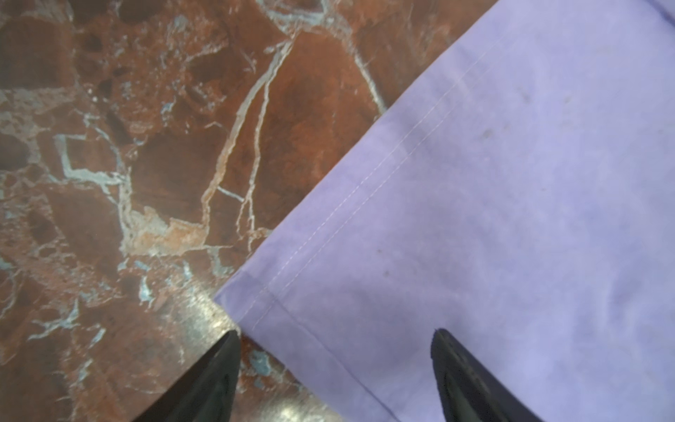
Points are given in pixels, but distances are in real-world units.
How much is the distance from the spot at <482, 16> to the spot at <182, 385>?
7.3 inches
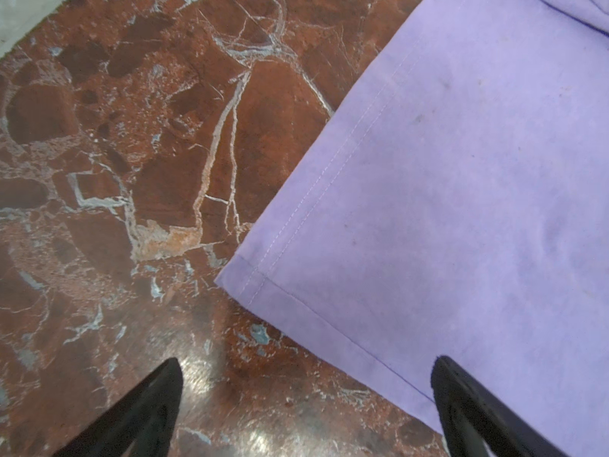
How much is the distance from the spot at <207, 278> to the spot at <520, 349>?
6.5 inches
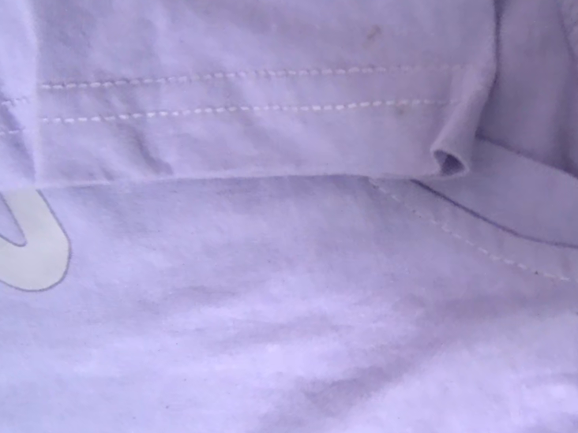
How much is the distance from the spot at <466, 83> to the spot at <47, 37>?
3.9 inches
